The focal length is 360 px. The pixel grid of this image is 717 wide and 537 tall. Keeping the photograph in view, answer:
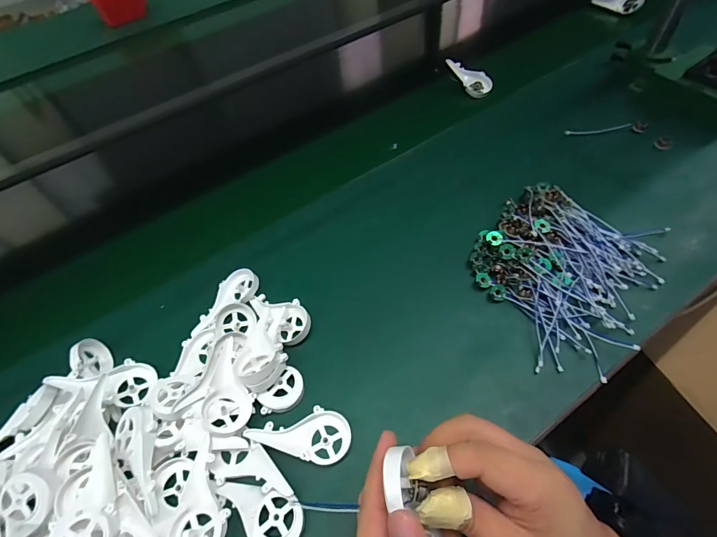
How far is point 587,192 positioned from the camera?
1.664 ft

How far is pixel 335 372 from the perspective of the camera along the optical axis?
37.8 centimetres

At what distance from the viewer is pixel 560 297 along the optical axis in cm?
38.1

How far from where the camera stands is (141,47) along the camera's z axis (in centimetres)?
115.2

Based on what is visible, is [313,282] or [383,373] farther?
[313,282]

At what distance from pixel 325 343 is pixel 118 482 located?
21.3 cm

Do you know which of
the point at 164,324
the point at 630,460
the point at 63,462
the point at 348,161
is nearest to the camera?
the point at 630,460

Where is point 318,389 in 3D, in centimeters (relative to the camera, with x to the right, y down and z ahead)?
(-4.1, 12.2, 36.7)

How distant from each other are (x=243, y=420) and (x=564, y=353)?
323 millimetres

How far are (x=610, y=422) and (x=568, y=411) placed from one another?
60.1cm

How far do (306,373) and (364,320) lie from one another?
0.084 m

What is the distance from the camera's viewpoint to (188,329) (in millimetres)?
416

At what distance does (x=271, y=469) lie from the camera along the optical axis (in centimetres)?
31.8

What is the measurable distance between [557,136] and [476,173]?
0.442 feet

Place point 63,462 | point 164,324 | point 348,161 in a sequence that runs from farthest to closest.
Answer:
point 348,161, point 164,324, point 63,462

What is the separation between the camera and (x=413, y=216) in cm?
50.2

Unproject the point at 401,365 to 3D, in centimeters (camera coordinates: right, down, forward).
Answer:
(4.5, 10.1, 37.8)

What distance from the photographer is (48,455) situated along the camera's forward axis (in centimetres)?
32.2

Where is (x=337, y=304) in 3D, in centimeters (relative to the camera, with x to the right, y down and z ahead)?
(-2.4, 4.2, 41.8)

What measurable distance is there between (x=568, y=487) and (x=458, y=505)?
63mm

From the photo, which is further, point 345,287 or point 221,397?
point 345,287

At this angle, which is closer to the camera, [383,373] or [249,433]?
[249,433]

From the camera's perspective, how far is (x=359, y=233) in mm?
491
